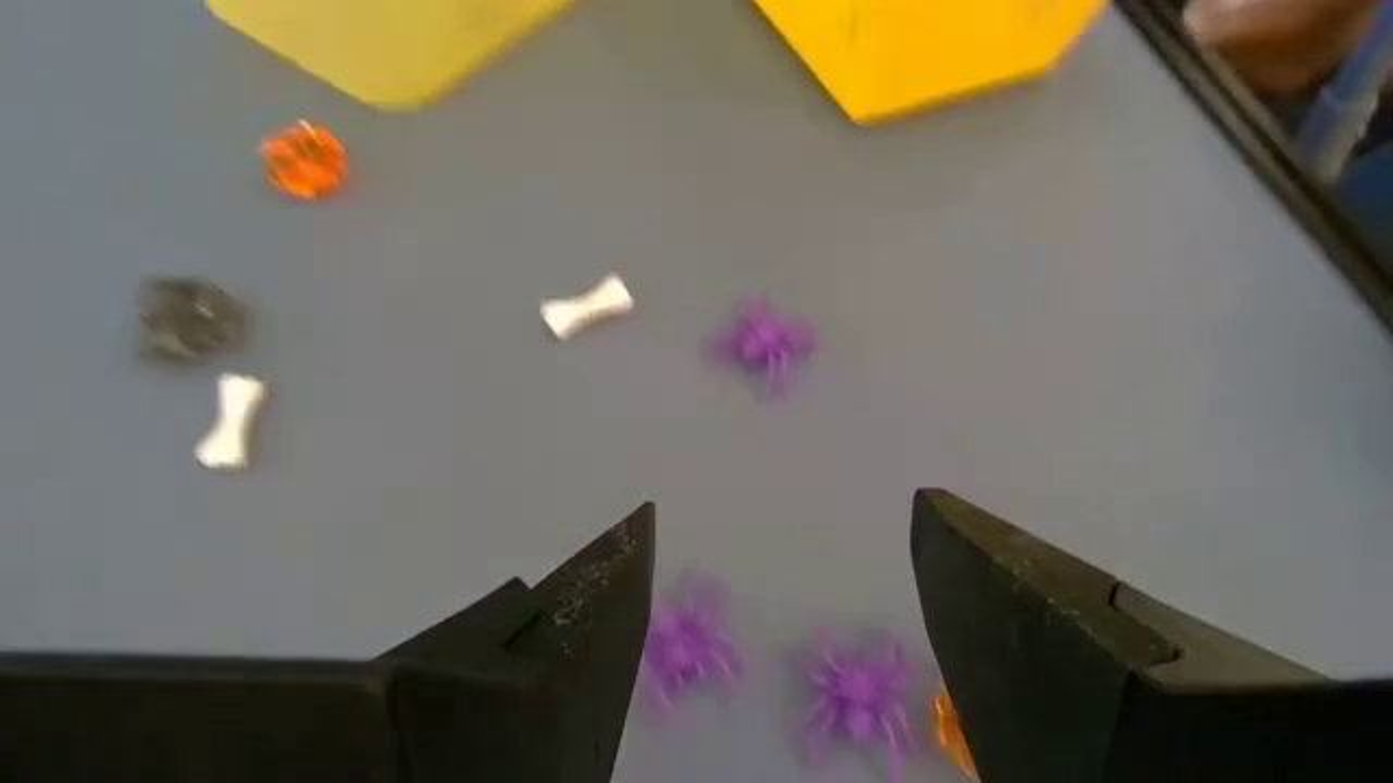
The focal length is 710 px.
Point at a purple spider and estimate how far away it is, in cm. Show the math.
Pixel: (858, 681)
Opposite edges: (814, 706), (905, 712)
Size in pixels = √((905 − 814)² + (712 − 706)²) = 91 px
Real size ≈ 2.0 cm
Distance = focal length × real size ÷ size in pixels = 710 × 2.0 ÷ 91 = 15.6 cm
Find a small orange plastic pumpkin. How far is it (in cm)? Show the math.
Pixel: (301, 153)
Opposite edges: (269, 179), (339, 144)
Size in pixels = √((339 − 269)² + (179 − 144)²) = 78 px
Real size ≈ 2.4 cm
Distance = focal length × real size ÷ size in pixels = 710 × 2.4 ÷ 78 = 21.8 cm
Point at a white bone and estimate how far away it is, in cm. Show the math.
Pixel: (569, 314)
Opposite edges: (547, 323), (625, 290)
Size in pixels = √((625 − 547)² + (323 − 290)²) = 85 px
Real size ≈ 2.4 cm
Distance = focal length × real size ÷ size in pixels = 710 × 2.4 ÷ 85 = 20.0 cm
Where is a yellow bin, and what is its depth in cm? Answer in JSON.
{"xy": [388, 51], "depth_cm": 25.3}
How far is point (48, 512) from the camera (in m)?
0.168
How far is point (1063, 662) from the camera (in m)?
0.068
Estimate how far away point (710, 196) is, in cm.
23.0
